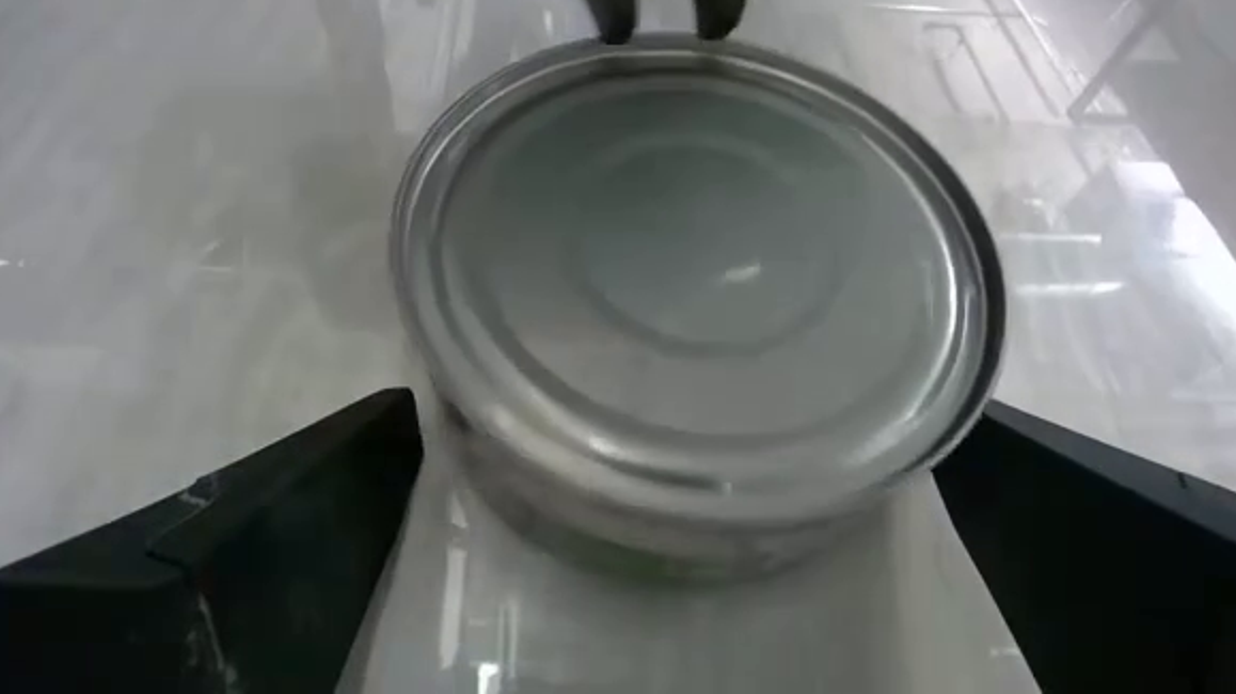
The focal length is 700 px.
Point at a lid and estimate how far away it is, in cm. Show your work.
Position in the image: (696, 263)
Edge pixels: (394, 241), (1002, 317)
Apparent size = √((1002 − 394)² + (317 − 241)²) = 613 px
Physical size ≈ 8.0 cm
Depth = focal length × physical size / apparent size = 700 × 8.0 / 613 = 9.1 cm
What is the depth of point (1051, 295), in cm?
14.3
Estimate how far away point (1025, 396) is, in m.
0.129
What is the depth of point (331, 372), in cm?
12.0
